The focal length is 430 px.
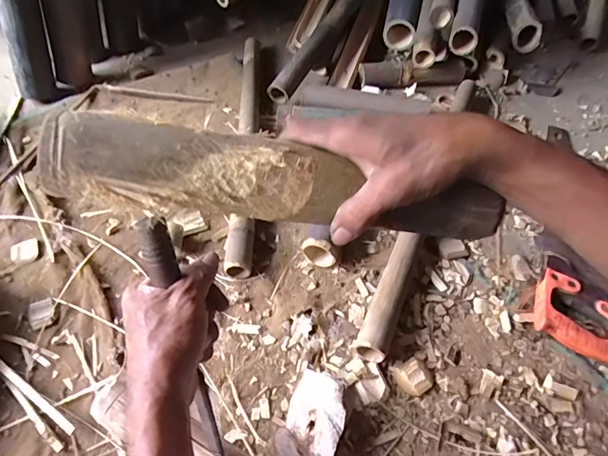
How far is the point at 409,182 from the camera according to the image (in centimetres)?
29.9

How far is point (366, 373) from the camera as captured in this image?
0.567m

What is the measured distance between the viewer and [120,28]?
1.003 metres

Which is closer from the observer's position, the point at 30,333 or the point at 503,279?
the point at 30,333

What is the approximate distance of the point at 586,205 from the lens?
0.994 ft

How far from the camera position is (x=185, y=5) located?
1045 mm

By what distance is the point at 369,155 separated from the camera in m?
0.318

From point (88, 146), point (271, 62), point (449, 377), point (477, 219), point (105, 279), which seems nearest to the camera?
point (88, 146)

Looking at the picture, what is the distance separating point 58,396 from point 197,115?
563mm

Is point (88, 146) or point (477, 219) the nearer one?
point (88, 146)

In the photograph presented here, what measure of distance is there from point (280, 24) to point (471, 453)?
3.255 ft

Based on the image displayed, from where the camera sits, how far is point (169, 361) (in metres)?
0.317

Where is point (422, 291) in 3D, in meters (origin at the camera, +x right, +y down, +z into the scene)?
(0.177, 0.095, 0.645)

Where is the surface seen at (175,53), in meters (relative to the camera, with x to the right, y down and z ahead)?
(-0.307, -0.415, 1.030)

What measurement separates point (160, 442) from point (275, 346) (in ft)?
1.039

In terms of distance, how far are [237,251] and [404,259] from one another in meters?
0.238

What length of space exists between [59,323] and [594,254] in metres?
0.636

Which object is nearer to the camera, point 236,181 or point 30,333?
point 236,181

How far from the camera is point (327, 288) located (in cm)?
65.2

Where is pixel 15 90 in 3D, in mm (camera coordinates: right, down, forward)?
(-592, -282, 885)

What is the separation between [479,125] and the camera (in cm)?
29.6

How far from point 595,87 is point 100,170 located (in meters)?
1.037

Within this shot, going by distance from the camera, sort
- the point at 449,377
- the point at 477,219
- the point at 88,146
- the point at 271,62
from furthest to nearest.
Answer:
the point at 271,62
the point at 449,377
the point at 477,219
the point at 88,146
